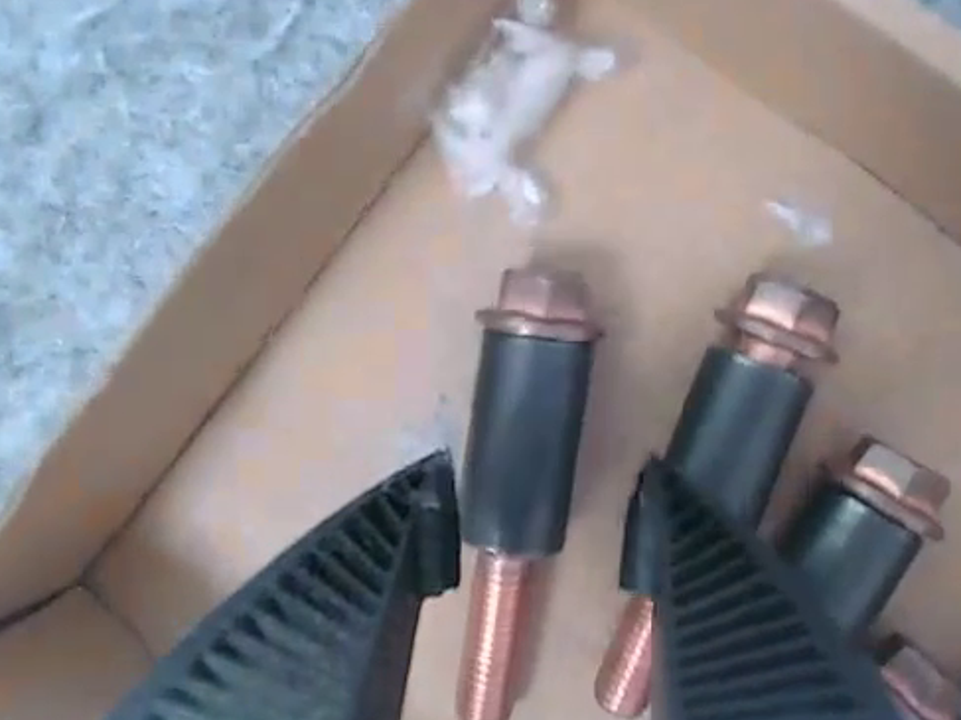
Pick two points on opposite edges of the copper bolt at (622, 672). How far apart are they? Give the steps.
Real size ~ 1.6 cm
Endpoints: (621, 715), (625, 608)
Size in pixels = sqrt((625 - 621)**2 + (715 - 608)**2) = 107 px
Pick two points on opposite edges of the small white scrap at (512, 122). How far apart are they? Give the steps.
Real size ~ 2.9 cm
Endpoints: (472, 196), (561, 35)
Size in pixels = sqrt((561 - 472)**2 + (196 - 35)**2) = 184 px
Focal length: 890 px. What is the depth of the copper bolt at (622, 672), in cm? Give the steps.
Distance from the camera = focal length * real size / size in pixels = 890 * 1.6 / 107 = 13.3 cm
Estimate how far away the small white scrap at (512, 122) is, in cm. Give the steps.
Distance from the camera = focal length * real size / size in pixels = 890 * 2.9 / 184 = 14.0 cm
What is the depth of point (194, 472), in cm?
15.0
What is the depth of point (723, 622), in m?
0.095
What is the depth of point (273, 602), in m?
0.097
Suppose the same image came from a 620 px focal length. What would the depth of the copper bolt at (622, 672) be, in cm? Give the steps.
Distance from the camera = focal length * real size / size in pixels = 620 * 1.6 / 107 = 9.3 cm
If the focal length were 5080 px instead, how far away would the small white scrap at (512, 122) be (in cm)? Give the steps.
Distance from the camera = focal length * real size / size in pixels = 5080 * 2.9 / 184 = 80.1 cm
